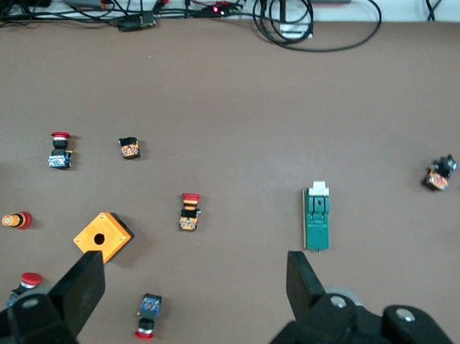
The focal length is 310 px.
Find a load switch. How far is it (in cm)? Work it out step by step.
Position in the image: (318, 216)
Endpoints: (316, 181), (316, 250)
Apparent size = 250 - 181 = 69 px
Actual size: about 13.7 cm
Depth = focal length * actual size / apparent size = 310 * 13.7 / 69 = 61.6 cm
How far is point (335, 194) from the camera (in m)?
0.661
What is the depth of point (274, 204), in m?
0.661
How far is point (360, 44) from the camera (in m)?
0.725
